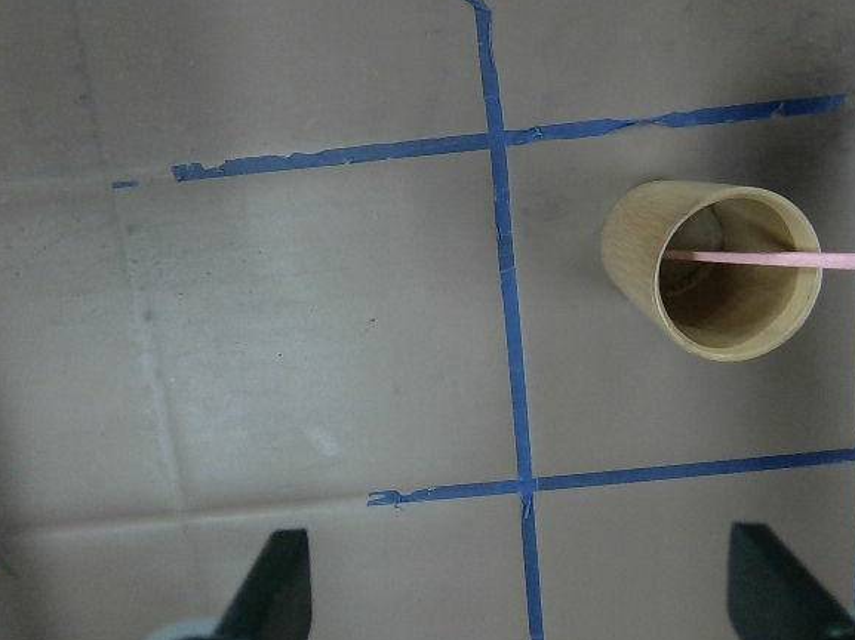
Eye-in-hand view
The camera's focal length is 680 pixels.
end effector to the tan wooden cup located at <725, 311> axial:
0.23 meters.
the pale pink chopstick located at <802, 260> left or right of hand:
Right.
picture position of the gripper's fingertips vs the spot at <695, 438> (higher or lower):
Lower.
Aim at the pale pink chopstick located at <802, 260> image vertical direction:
Up.
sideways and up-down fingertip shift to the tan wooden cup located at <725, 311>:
0.13 meters to the right, 0.03 meters up.
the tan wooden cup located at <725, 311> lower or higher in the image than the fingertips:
Higher.
